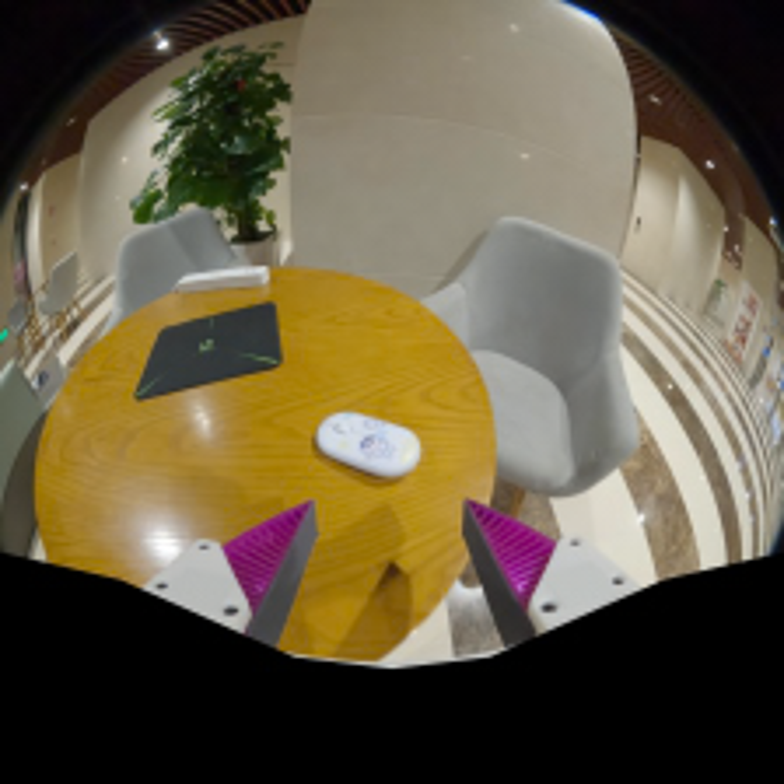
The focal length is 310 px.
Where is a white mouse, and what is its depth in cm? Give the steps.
Pixel: (372, 446)
Endpoints: (318, 429), (419, 459)
Size in the image = √((419 − 318)² + (459 − 429)²) = 105 px
True size ≈ 10.5 cm
Distance = focal length × true size / size in the image = 310 × 10.5 / 105 = 31.0 cm
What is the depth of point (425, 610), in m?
0.196
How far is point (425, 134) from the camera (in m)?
0.727
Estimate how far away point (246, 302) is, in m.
0.532
